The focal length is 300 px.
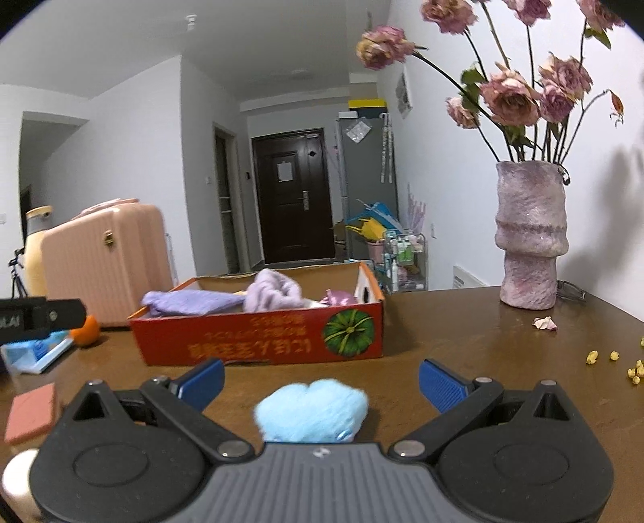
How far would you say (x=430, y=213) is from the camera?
5.737 ft

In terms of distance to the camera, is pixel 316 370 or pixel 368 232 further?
pixel 368 232

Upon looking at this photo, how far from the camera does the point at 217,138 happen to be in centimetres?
342.6

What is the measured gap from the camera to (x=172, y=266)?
2.701 metres

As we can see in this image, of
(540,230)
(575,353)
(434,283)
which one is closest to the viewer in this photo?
(575,353)

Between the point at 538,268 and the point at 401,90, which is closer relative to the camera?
the point at 538,268

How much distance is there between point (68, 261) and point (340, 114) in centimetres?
286.7

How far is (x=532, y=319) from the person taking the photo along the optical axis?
1.238 ft

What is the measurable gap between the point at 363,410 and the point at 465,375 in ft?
0.440

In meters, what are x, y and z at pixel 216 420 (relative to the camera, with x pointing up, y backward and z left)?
(-0.122, -0.252, 0.100)

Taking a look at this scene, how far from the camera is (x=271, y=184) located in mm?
4564

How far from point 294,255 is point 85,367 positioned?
15.078ft

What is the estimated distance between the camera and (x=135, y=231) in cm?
45.9

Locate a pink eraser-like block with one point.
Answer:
(32, 412)

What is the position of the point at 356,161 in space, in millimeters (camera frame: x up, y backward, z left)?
(1276, -2765, -334)

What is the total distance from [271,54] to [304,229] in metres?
2.773

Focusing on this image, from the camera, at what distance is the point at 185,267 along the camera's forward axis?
8.877ft

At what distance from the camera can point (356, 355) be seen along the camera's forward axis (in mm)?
340
